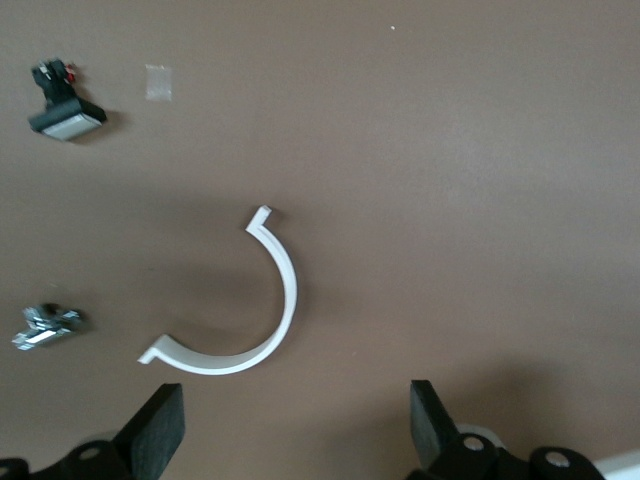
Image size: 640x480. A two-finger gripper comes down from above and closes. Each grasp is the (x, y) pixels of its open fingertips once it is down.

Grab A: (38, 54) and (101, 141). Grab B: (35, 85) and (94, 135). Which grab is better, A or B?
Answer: A

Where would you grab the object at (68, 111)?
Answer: [[48, 141], [83, 79]]

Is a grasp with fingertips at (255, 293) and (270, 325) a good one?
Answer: No

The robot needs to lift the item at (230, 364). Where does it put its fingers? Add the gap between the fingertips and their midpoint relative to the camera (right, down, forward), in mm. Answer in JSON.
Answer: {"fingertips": [[262, 327], [287, 347]], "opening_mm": 32, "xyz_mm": [-47, 91, 379]}

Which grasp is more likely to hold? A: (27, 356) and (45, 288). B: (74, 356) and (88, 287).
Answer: A

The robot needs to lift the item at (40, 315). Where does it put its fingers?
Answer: [[30, 295], [63, 344]]

